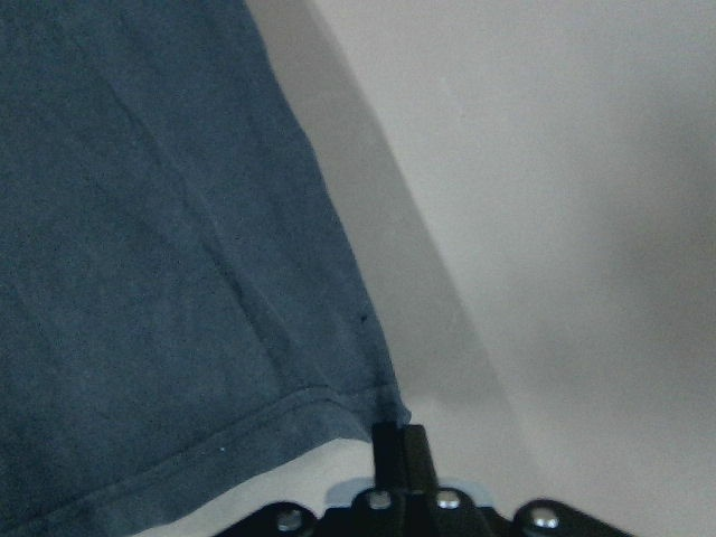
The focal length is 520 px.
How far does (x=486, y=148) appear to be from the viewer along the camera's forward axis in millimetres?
184

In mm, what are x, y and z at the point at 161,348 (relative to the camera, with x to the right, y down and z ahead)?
(-66, 28, 174)

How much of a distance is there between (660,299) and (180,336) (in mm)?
165

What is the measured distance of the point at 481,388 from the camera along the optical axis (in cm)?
18.0

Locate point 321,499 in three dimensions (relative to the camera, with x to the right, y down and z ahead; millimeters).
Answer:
(-13, 81, 181)

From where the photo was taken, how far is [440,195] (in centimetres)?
18.3

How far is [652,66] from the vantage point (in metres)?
0.184

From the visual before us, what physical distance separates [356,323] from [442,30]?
0.111 m

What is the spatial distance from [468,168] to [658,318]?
8.4 centimetres

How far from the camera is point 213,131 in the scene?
0.175m

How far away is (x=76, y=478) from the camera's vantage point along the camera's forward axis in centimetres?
17.0

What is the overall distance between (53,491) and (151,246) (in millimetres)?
86

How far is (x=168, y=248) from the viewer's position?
0.176 meters

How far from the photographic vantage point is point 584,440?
0.584 ft

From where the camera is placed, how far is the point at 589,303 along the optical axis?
180mm

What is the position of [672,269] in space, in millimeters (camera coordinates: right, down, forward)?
(109, 1, 180)

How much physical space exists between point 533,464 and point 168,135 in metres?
0.168

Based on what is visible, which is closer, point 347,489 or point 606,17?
point 347,489

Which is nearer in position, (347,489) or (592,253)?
(347,489)

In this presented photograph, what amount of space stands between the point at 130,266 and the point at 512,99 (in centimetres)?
14.6
